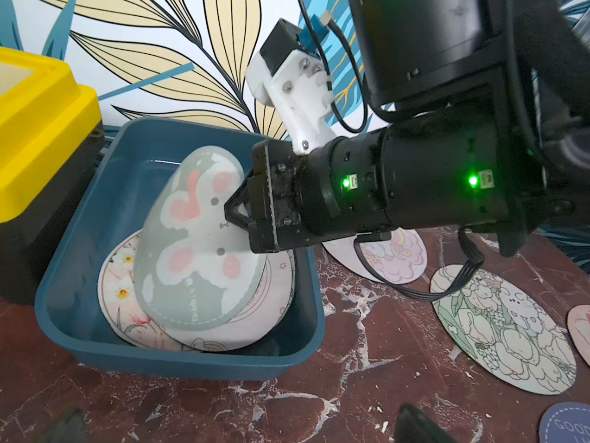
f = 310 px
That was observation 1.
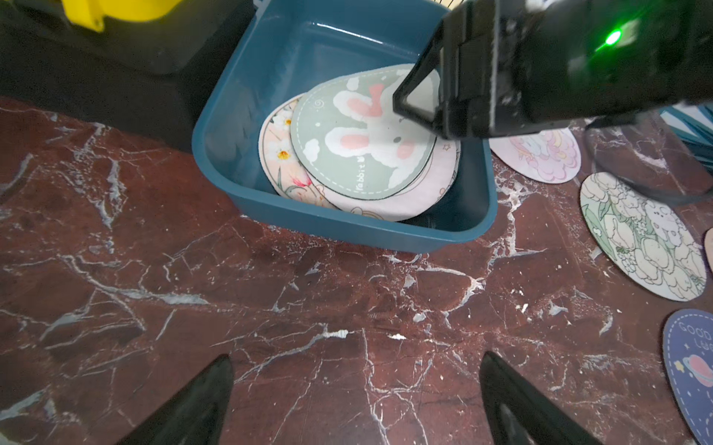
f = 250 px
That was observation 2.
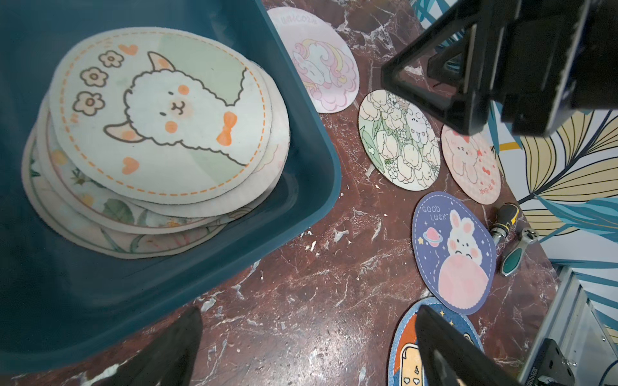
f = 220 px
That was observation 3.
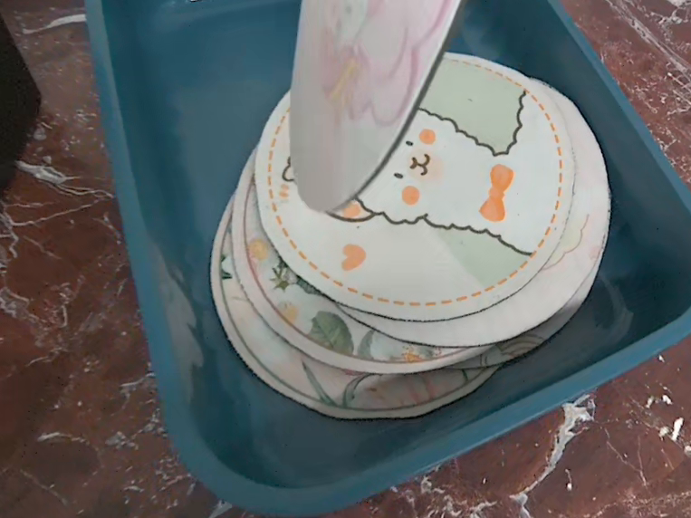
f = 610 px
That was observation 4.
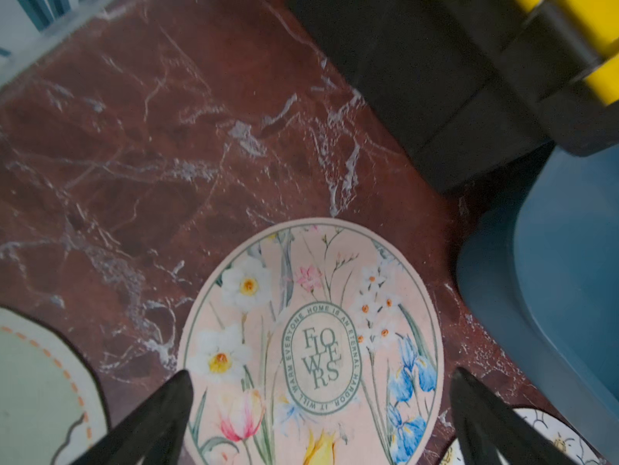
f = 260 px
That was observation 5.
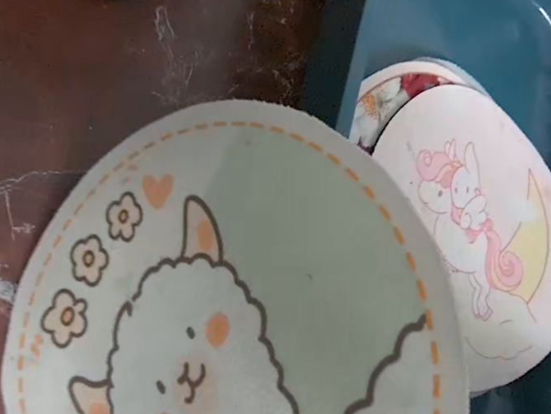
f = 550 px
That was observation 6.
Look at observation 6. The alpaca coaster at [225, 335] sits 18cm from the camera.
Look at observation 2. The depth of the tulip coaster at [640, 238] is 33cm.
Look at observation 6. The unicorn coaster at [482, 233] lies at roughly 35cm from the camera.
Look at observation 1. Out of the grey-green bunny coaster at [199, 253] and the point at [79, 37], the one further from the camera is the point at [79, 37].
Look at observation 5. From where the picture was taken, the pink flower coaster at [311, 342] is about 18cm away.
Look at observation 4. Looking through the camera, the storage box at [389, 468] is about 23cm away.
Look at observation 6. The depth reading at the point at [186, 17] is 28cm.
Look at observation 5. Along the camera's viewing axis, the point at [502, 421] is 7cm out.
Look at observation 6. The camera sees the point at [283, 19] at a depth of 31cm.
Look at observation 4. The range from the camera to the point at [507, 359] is 31cm.
